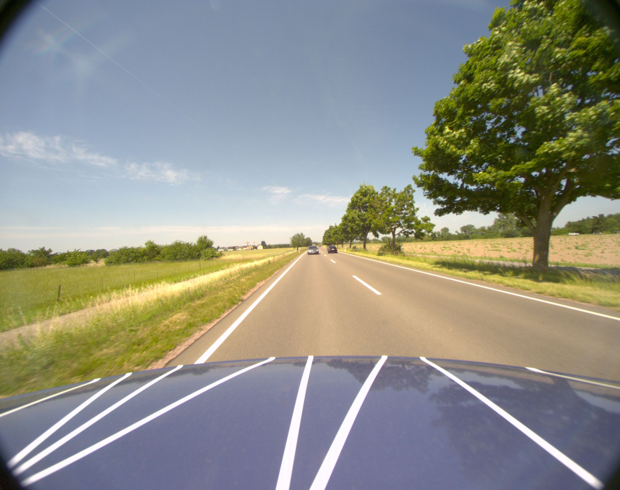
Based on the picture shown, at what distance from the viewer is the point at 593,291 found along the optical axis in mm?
6392

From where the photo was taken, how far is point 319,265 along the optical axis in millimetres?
17634

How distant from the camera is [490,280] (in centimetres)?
880

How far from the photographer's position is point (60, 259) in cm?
5190

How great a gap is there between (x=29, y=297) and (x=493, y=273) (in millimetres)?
25304

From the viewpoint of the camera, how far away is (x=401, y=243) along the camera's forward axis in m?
28.2

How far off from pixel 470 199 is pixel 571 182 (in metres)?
3.16

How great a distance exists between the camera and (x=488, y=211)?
12579 millimetres

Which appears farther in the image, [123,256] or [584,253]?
[123,256]

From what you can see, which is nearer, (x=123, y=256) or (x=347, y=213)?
(x=347, y=213)

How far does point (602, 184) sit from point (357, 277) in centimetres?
840

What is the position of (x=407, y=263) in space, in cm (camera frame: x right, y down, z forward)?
(718, 121, 1630)

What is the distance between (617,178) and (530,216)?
131 inches

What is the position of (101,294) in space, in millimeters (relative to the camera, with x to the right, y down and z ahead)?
(-14104, 3126, 14611)

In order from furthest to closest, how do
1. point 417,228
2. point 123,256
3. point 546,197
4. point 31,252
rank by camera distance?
1. point 31,252
2. point 123,256
3. point 417,228
4. point 546,197

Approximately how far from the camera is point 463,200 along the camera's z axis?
35.6 ft

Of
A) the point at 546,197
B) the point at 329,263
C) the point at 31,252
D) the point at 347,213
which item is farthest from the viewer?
the point at 31,252

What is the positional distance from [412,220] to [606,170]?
738 inches

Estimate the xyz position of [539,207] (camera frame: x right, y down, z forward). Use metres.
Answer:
(9.37, -1.65, 8.93)

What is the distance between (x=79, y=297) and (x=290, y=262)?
14.8 m

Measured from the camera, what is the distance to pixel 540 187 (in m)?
9.98

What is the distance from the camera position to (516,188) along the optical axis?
7142 millimetres

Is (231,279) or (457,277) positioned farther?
(231,279)
